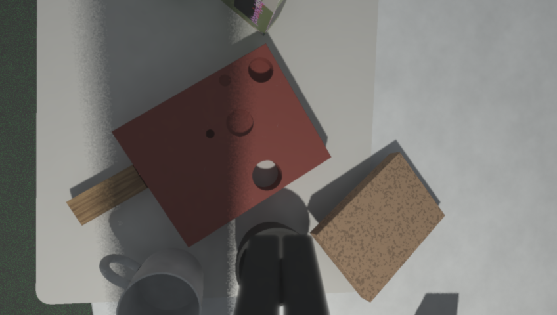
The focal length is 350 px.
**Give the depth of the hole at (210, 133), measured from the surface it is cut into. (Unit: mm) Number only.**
12

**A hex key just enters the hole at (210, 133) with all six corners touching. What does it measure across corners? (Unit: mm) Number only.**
11

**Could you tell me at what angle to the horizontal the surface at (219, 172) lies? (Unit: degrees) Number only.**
0

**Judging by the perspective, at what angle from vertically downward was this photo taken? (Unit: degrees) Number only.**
10

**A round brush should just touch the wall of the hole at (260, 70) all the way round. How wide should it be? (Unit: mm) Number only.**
31

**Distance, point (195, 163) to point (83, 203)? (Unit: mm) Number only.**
140

